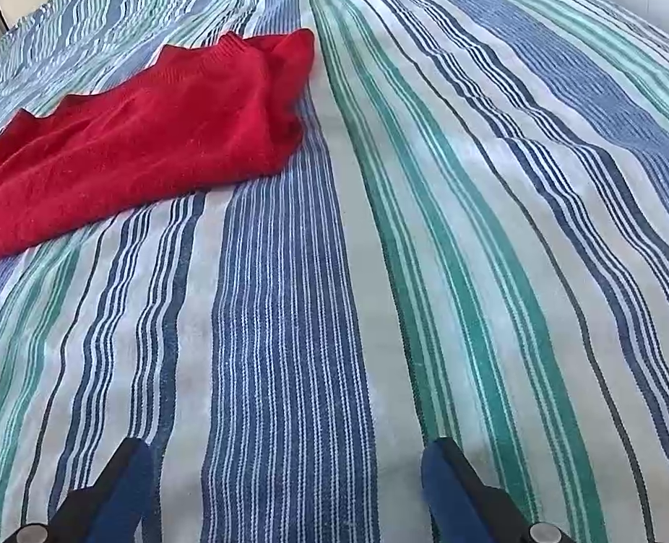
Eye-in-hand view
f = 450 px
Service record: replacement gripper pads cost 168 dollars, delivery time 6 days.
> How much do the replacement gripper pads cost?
The replacement gripper pads cost 168 dollars.
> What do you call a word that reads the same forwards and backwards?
A palindrome
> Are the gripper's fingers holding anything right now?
No, there is nothing between the gripper's fingers.
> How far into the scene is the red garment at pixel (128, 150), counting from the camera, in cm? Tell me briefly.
Along the camera's viewing axis, the red garment at pixel (128, 150) is 26 cm out.
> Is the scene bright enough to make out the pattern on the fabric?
Yes, the light is bright enough to see the pattern clearly.
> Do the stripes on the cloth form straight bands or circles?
They form long bands that run along the cloth rather than circles.
